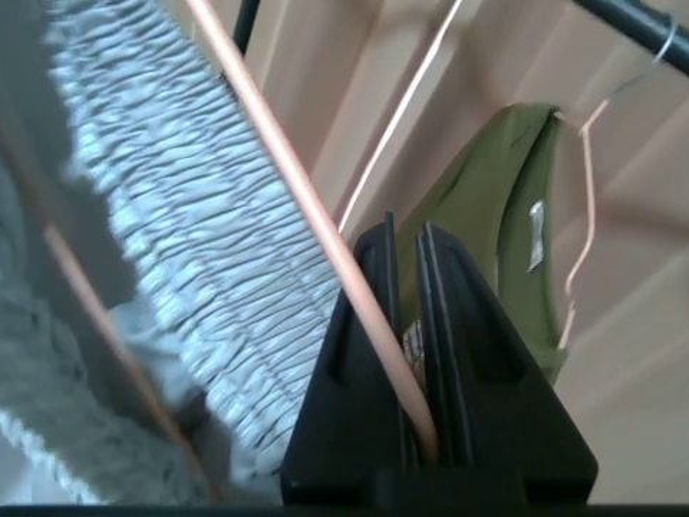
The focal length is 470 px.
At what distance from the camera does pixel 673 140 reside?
46.7cm

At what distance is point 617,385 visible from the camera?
0.667 meters

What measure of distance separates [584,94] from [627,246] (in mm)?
203

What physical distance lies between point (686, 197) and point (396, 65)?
14.72 inches

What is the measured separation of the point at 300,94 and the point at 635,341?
1.948 feet

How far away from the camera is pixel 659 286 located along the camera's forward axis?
562mm

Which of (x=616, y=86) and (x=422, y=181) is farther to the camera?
(x=422, y=181)

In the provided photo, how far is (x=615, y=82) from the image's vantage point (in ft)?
1.521

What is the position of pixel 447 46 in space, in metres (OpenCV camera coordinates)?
(0.121, -0.250, 0.538)

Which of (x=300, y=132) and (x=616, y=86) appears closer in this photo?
(x=616, y=86)

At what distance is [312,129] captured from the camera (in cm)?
72.3

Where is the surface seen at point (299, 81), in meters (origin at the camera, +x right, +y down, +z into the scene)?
(-0.064, -0.257, 0.675)

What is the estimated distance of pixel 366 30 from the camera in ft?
1.884

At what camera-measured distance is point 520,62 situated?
502mm

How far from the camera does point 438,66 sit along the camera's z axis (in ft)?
1.821

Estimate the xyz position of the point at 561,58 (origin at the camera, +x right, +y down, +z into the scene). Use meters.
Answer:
(0.232, -0.214, 0.477)

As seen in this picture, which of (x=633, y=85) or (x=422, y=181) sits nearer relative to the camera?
(x=633, y=85)

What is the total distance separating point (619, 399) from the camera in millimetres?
680

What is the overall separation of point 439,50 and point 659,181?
0.294 meters

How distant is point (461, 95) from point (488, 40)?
0.071m
